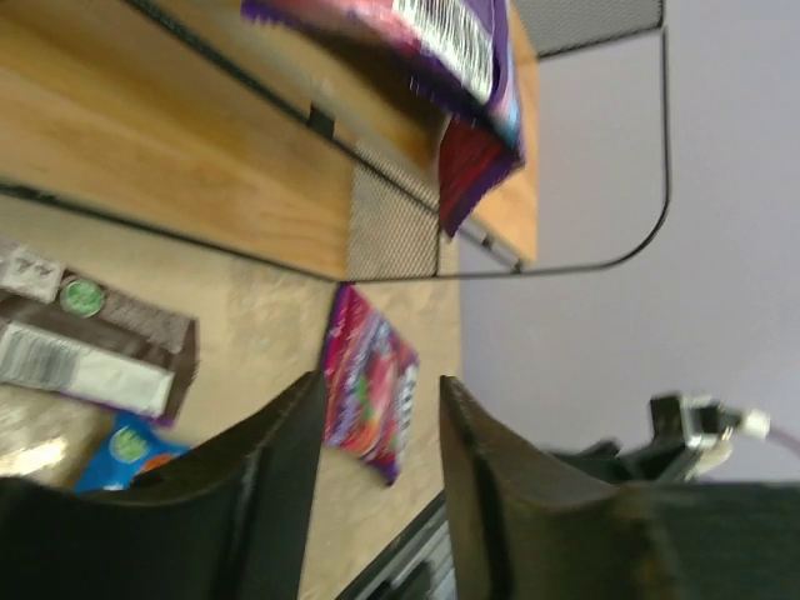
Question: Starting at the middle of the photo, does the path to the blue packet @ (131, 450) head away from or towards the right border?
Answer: away from

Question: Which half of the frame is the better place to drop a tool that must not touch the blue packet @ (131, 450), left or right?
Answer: right

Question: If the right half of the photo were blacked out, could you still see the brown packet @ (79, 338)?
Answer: yes

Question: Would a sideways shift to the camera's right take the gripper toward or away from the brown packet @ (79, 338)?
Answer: away from

